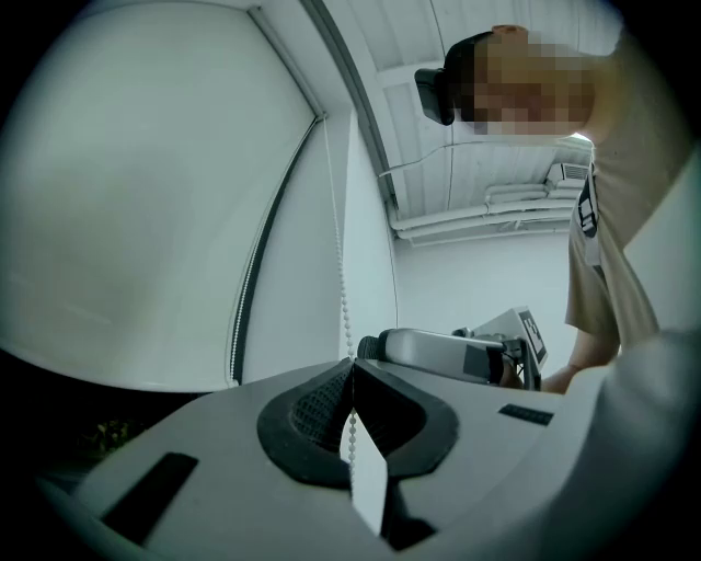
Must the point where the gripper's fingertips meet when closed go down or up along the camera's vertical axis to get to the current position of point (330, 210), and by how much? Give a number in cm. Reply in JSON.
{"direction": "up", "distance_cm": 21.6}

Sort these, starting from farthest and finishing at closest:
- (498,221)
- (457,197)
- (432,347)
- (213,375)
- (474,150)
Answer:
(457,197), (498,221), (474,150), (213,375), (432,347)

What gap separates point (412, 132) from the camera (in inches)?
42.85

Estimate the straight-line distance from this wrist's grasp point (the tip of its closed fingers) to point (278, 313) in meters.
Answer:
0.252

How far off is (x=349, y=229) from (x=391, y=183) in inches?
65.26

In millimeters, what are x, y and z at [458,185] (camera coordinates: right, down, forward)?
(1183, -1080, 1524)

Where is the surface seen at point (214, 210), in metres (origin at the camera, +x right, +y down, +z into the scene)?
(-0.281, -0.144, 0.264)

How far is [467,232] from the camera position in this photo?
5.921ft

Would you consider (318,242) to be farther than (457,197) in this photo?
No

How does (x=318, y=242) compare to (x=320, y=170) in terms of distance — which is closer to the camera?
(x=318, y=242)

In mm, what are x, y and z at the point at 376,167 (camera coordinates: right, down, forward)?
(231, -1133, 1438)

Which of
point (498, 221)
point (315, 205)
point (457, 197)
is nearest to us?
point (315, 205)

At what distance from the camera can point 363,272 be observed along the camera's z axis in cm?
42.0

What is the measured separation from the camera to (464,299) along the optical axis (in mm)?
1605

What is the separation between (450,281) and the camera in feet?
5.687

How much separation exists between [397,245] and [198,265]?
2.127 m

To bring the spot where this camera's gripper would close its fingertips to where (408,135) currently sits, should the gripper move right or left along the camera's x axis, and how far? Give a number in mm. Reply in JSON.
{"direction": "right", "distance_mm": 470}

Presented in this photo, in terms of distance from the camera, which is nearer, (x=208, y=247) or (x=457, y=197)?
(x=208, y=247)

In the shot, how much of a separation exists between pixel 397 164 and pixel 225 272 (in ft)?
4.942

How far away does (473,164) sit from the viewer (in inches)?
49.15

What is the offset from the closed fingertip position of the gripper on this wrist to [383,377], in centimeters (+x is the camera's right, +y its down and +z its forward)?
(0.8, -0.3, -3.1)

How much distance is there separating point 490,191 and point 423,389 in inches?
91.54

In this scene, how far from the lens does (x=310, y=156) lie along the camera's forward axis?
0.557 m

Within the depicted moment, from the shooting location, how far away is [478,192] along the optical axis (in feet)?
5.053

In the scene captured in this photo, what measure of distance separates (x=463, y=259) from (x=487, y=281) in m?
0.382

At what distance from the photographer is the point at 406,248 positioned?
2070 mm

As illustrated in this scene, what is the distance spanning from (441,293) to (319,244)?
1.757 meters
